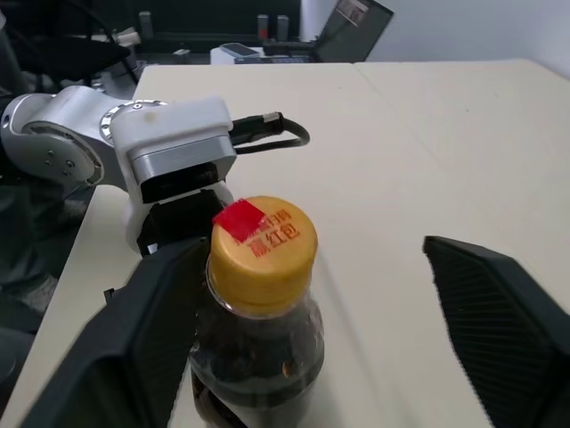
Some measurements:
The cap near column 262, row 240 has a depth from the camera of 9.2 cm.
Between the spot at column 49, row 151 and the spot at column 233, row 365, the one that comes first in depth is the spot at column 233, row 365.
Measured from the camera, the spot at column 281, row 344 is 11.0 cm away.
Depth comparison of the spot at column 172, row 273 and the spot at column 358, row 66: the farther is the spot at column 358, row 66.
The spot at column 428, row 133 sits 47.7 cm from the camera.
